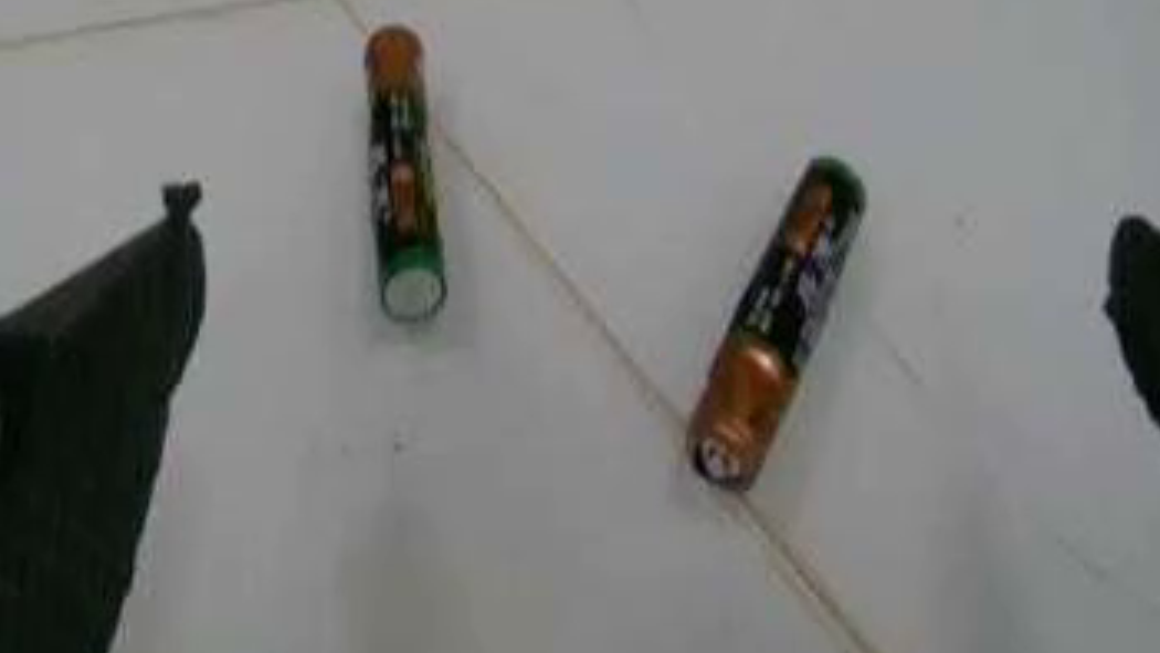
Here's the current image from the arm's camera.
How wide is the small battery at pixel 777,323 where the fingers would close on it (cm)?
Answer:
1.1 centimeters
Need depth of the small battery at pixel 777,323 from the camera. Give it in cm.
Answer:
14.5 centimeters
